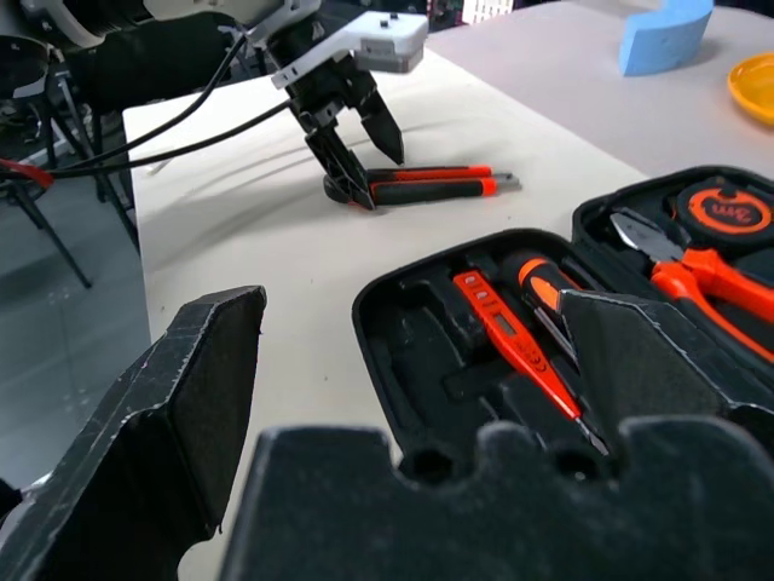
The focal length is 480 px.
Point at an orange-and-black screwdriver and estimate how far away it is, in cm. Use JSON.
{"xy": [517, 345], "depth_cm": 24.2}
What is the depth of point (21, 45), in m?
0.287
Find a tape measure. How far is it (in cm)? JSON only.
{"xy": [723, 212], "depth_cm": 28.8}
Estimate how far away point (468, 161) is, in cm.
41.6
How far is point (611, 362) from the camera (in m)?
0.083
